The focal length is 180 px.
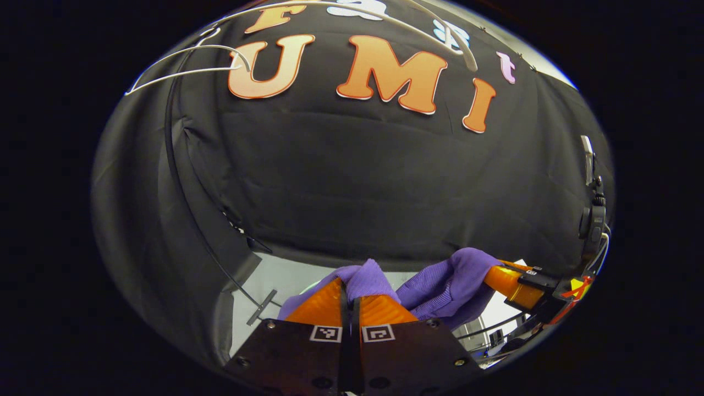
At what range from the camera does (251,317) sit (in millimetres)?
635

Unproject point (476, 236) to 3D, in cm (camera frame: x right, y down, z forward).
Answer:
(71.1, 23.0, 80.3)

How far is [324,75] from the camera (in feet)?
1.361

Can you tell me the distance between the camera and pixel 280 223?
891mm

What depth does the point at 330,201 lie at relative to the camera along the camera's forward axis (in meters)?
0.769

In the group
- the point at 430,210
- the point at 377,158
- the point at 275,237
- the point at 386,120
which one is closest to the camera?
the point at 386,120

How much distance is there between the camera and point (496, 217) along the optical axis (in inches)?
27.56

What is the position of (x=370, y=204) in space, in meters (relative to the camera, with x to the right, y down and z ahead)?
(0.082, 0.018, 0.759)

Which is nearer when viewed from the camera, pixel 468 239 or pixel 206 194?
pixel 206 194

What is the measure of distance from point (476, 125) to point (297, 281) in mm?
1255

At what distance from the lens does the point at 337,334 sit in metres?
0.065

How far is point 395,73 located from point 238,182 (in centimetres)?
84.3

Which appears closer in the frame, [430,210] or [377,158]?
[377,158]

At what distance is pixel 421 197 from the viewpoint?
2.306 ft

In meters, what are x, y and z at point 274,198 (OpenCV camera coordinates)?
(-0.371, -0.013, 0.780)

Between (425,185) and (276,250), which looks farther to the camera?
(276,250)

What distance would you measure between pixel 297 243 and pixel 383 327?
1.017 m

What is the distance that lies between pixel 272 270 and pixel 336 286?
1.063 m

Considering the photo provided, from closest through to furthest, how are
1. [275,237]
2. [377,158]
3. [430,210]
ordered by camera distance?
[377,158] → [430,210] → [275,237]

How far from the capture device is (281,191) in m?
0.750

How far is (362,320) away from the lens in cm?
8.4

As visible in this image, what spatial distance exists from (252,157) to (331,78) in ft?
1.552

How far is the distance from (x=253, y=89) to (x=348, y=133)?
40.2 cm
